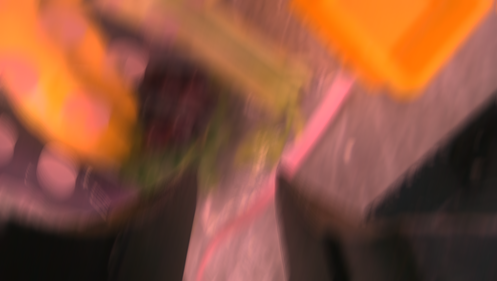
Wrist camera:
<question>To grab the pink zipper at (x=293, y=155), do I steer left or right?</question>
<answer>right</answer>
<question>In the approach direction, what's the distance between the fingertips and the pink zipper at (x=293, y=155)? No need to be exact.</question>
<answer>5 cm</answer>
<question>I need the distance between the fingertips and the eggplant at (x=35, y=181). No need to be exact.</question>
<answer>13 cm</answer>
